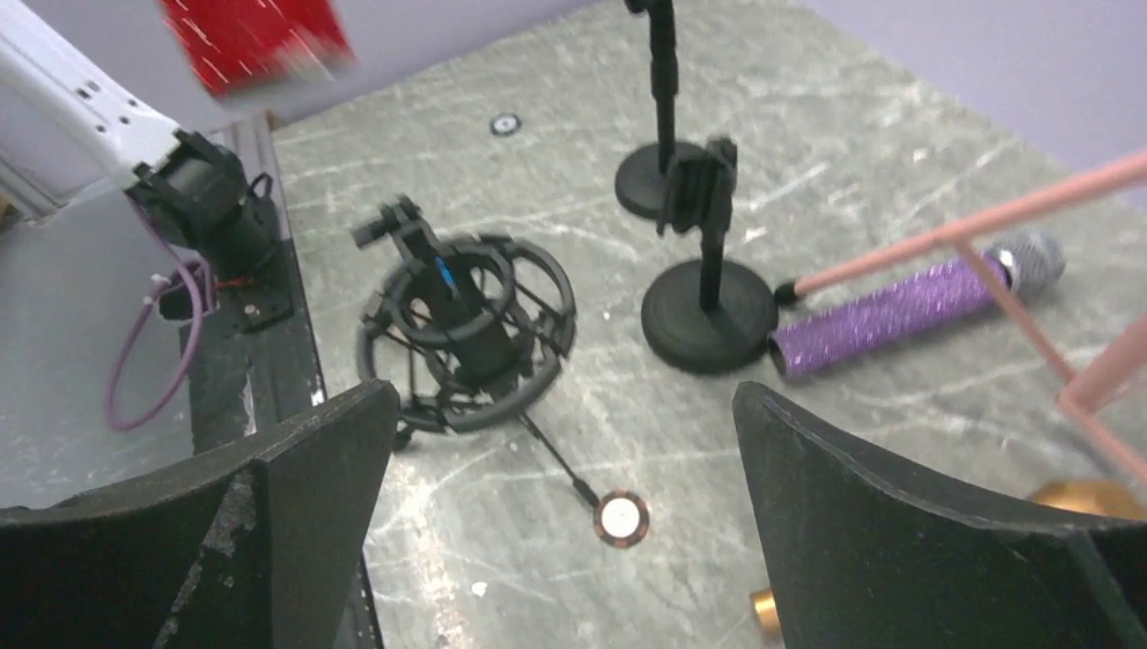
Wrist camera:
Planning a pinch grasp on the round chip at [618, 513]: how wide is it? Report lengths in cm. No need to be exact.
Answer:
I'd put it at 4 centimetres.
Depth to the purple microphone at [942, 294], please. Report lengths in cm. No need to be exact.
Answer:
That's 45 centimetres.
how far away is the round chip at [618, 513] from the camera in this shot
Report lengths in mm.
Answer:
I'd say 422 millimetres.
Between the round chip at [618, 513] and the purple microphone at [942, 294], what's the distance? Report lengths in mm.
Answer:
About 299 millimetres apart.
